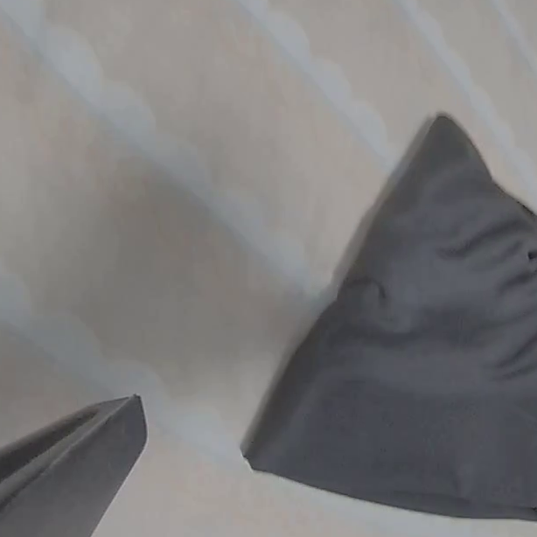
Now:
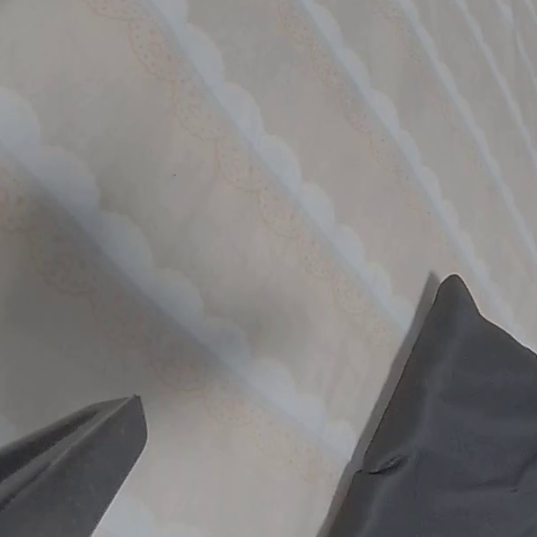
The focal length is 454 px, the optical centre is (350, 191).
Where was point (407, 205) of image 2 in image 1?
[402, 47]
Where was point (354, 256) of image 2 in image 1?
[336, 91]
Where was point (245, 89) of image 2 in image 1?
out of view
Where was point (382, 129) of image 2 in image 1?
out of view
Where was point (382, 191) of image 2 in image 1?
[369, 29]
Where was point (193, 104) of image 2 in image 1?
out of view
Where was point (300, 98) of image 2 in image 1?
out of view
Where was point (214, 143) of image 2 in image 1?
out of view
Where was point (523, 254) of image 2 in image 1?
out of view
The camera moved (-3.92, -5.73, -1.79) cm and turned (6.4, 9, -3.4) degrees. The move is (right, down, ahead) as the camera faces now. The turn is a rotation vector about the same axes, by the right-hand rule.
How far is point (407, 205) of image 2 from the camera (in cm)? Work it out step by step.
In image 1: (402, 47)
Lens distortion: small
With the camera's turn undone = (402, 47) rotated by (-6.4, -9, 3.4) degrees = (337, 103)
Parallax in y = 103 - 205 = -102 px
Pixels from centre = 103 - 191 = -88 px
Depth = (focal length · move down - pixels from centre · move ahead) / parallax = (454 · (-5.73) - (-88) · (-1.79)) / (-102) = (-2601.42 - 157.52) / (-102) = -2758.94 / (-102) = 27.0 cm
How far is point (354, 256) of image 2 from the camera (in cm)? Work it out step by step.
In image 1: (336, 91)
Lens distortion: small
With the camera's turn undone = (336, 91) rotated by (-6.4, -9, 3.4) degrees = (269, 139)
Parallax in y = 139 - 256 = -117 px
Pixels from centre = 139 - 191 = -52 px
Depth = (focal length · move down - pixels from centre · move ahead) / parallax = (454 · (-5.73) - (-52) · (-1.79)) / (-117) = (-2601.42 - 93.08) / (-117) = -2694.5 / (-117) = 23.0 cm
